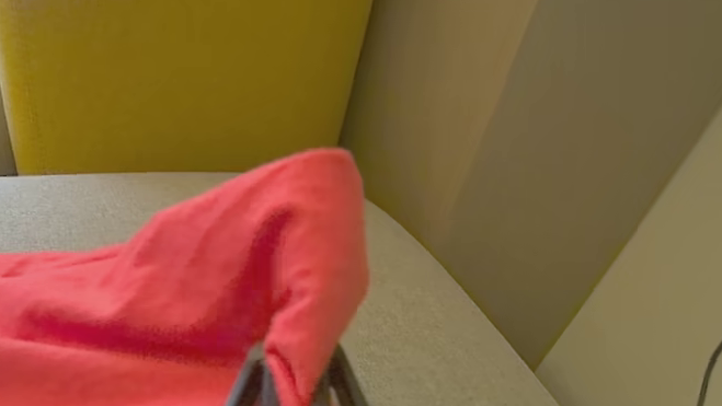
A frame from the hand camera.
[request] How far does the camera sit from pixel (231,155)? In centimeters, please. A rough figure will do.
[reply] Approximately 51 cm
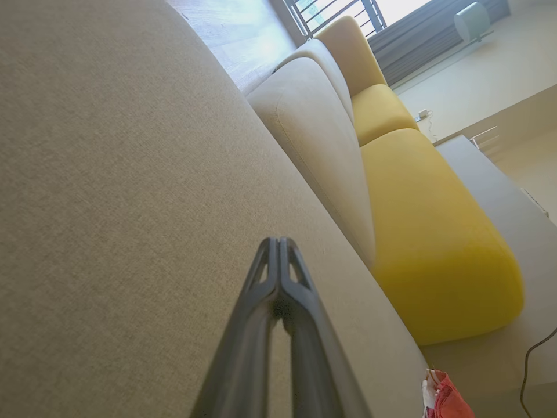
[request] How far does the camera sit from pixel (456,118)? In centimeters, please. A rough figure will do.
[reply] Approximately 198 cm
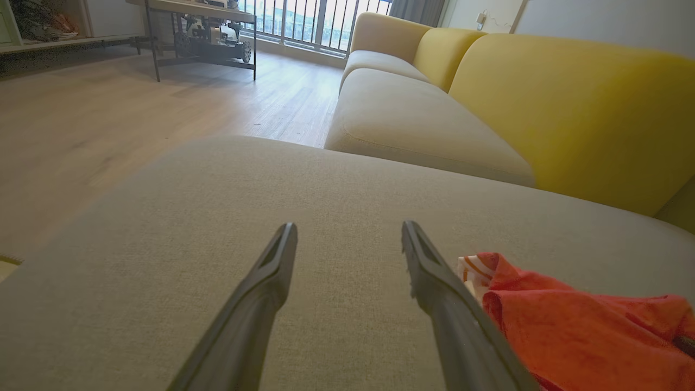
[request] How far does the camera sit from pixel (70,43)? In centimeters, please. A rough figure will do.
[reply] Approximately 159 cm
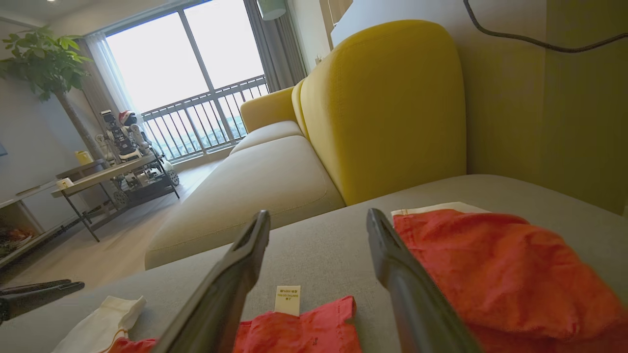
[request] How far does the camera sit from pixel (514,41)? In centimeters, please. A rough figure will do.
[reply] Approximately 39 cm
